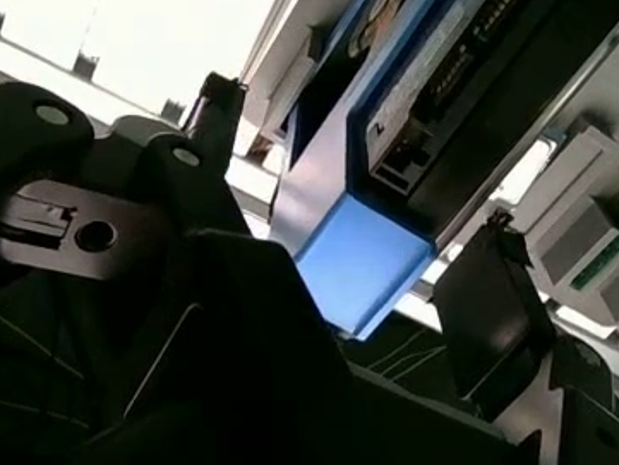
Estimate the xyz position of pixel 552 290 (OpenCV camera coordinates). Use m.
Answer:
(0.111, 0.027, 0.311)

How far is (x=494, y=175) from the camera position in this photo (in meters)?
0.125

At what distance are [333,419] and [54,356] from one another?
143.1 cm

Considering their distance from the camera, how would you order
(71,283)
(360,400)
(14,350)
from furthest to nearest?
(14,350) → (71,283) → (360,400)

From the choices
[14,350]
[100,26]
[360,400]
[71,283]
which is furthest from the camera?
[14,350]

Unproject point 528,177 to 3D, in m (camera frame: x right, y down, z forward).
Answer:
(0.087, -0.022, 0.272)

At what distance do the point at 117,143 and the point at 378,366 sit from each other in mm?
1332

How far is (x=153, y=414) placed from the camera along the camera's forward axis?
73 mm

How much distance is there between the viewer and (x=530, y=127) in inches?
4.70

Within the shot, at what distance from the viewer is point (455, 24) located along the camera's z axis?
122 millimetres

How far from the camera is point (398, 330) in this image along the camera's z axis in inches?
53.16

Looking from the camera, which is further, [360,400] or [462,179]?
[462,179]

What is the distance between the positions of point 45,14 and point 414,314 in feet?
0.690

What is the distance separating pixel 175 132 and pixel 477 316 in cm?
6.9

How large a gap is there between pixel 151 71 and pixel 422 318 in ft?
0.560

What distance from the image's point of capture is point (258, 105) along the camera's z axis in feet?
0.894

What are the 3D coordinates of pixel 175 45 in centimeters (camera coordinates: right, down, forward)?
(-5.3, -7.4, 26.8)

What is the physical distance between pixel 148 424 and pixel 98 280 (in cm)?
3.4

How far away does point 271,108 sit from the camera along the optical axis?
26.8cm

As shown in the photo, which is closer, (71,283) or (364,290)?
(71,283)

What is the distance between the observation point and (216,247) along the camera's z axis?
0.089 m

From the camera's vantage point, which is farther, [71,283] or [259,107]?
[259,107]

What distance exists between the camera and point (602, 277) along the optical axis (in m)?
0.301
